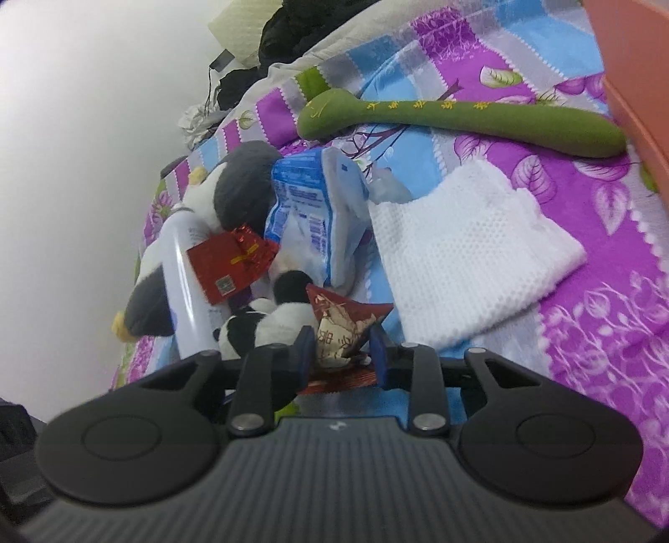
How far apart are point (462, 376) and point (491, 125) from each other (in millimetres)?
208

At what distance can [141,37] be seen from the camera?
1.369 metres

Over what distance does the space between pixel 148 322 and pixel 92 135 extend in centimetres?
144.4

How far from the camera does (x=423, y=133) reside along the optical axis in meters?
0.287

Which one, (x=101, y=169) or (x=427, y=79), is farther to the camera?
(x=101, y=169)

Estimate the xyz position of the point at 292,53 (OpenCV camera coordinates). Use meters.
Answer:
(-0.128, -0.583, 0.729)

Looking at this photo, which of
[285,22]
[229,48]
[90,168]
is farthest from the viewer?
[229,48]

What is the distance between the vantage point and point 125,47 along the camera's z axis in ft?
4.301

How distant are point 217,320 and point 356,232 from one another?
14.6 centimetres

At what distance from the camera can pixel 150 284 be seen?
0.319m

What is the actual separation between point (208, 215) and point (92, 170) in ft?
4.297

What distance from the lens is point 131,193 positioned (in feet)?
4.091

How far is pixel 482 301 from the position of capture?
15.6 cm

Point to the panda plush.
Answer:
(267,324)

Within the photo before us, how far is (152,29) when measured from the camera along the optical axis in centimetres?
134.1

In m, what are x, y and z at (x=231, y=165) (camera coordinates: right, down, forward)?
(-0.125, -0.111, 0.338)

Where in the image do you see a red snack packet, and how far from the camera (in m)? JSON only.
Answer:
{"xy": [340, 331], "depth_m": 0.152}

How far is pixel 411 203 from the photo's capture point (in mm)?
232

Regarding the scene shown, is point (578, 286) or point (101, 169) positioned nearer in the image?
point (578, 286)
